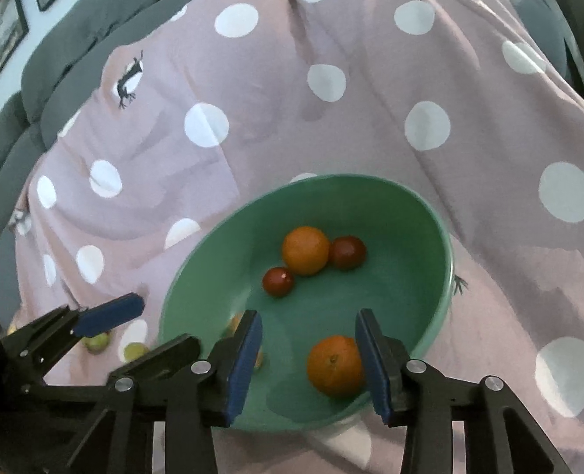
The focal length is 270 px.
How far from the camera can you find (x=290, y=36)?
0.333 metres

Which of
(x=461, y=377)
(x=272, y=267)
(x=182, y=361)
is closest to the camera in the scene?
(x=182, y=361)

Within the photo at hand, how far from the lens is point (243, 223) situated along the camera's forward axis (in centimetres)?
25.4

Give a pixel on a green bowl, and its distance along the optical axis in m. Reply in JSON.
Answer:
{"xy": [356, 185], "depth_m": 0.216}

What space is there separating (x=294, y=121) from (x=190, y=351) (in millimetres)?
355

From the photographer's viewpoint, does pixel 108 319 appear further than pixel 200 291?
No

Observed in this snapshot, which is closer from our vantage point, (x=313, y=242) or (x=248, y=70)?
(x=313, y=242)

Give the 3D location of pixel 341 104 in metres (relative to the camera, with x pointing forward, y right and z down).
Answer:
(0.373, 0.073, -0.205)

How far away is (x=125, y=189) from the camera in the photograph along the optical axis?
38.0cm

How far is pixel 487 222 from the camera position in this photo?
0.733 feet

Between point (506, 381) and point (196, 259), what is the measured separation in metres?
0.267

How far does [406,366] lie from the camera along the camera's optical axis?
0.239 feet

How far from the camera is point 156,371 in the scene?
0.103 meters

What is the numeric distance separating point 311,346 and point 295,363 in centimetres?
1.9

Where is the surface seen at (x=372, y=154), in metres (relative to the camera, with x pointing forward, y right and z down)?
(0.347, 0.109, -0.114)

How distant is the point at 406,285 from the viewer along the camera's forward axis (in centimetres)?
19.1

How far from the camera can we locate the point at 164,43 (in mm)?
315

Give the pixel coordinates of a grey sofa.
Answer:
(93, 34)

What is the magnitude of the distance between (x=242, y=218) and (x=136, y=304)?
125 mm
